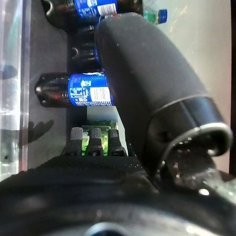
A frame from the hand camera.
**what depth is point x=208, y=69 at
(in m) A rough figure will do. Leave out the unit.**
0.43

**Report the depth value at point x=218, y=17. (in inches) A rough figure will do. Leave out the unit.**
16

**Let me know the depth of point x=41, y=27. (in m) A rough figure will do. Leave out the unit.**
0.26

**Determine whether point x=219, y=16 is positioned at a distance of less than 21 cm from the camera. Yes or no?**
No

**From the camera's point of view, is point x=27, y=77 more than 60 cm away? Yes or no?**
No

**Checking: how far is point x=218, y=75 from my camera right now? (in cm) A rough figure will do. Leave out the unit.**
44

